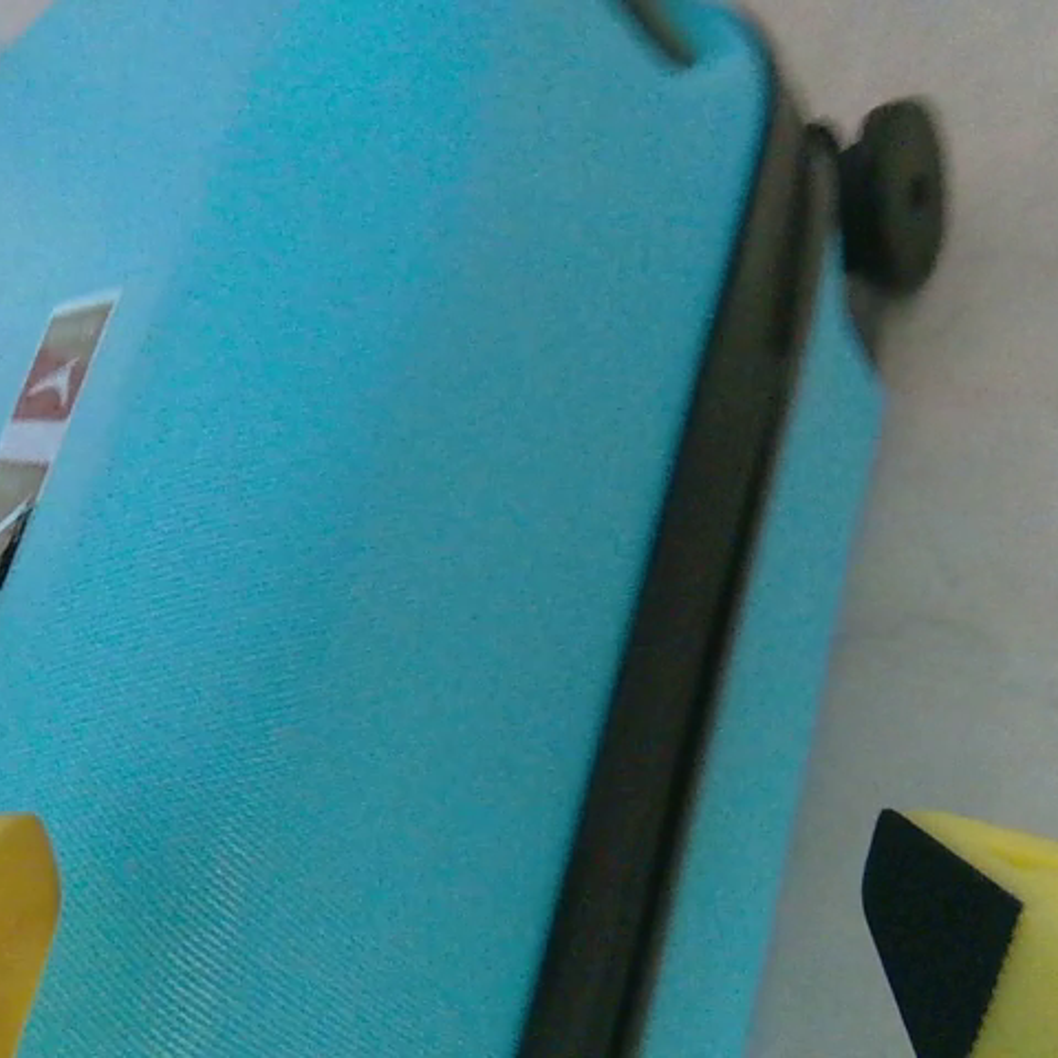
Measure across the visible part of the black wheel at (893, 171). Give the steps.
True span ≈ 5.5 cm
Endpoints: (893, 102), (893, 292)
Span in pixels = 292 - 102 = 190 px
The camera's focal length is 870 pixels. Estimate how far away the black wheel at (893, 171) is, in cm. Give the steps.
Depth = focal length * true span / span in pixels = 870 * 5.5 / 190 = 25.2 cm
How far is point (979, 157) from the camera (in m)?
0.292
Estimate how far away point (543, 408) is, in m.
0.139
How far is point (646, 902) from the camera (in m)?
0.154
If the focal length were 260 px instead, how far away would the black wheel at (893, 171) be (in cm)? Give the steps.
Depth = focal length * true span / span in pixels = 260 * 5.5 / 190 = 7.5 cm
